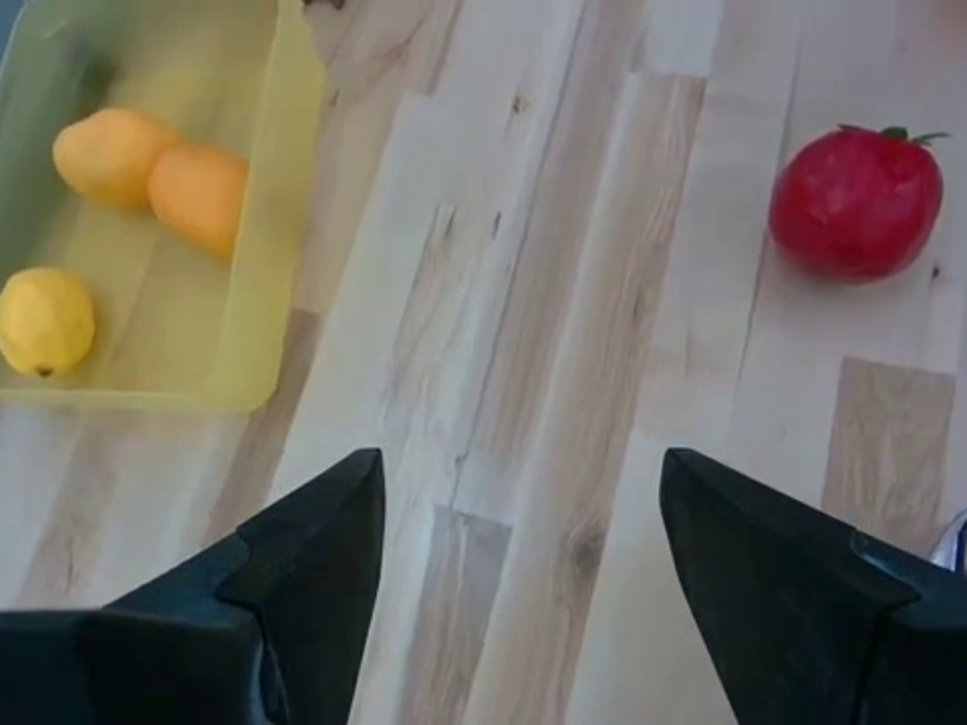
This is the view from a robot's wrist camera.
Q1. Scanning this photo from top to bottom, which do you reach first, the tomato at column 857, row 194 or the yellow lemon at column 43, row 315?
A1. the tomato

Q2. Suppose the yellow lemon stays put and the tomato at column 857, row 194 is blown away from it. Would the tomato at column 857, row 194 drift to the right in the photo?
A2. yes

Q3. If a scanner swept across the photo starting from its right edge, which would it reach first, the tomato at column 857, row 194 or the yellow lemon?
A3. the tomato

